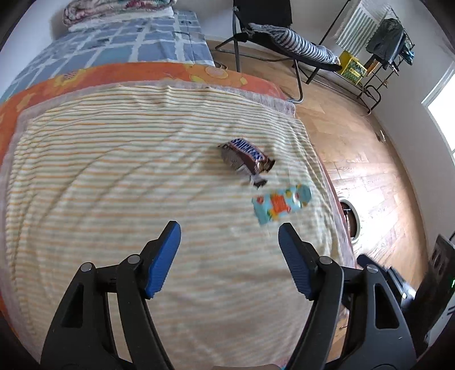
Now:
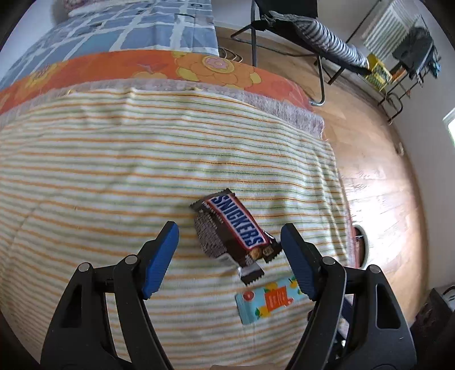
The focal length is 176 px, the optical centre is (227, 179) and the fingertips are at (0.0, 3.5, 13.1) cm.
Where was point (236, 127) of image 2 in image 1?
[236, 109]
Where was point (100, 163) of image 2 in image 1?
[156, 126]
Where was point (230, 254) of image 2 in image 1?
[245, 164]
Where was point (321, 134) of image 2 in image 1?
[294, 114]
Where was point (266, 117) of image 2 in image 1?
[254, 104]
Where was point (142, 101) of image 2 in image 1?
[176, 94]
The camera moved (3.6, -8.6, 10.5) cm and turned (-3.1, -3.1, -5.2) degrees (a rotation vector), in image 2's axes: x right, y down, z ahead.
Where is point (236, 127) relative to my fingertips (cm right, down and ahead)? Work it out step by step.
Match in image 1: (236, 109)
Lens distortion: too large to triangulate
Depth ≈ 20.1 cm
Right of the camera ≈ 1.0 cm
Down from the camera ≈ -6.2 cm
From the fingertips = (right, down, depth) − fingertips = (1.0, -6.2, 20.1) − (0.0, 3.5, 13.1) = (1.0, -9.7, 7.0) cm
Between the fingers? no
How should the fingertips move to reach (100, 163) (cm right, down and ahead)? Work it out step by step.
Match in image 1: (156, 126)
Lens distortion: too large to triangulate
Depth ≈ 13.5 cm
Right of the camera ≈ -12.2 cm
Down from the camera ≈ -1.5 cm
From the fingertips = (right, down, depth) − fingertips = (-12.2, -1.5, 13.5) − (0.0, 3.5, 13.1) = (-12.2, -5.0, 0.4) cm
Between the fingers? no
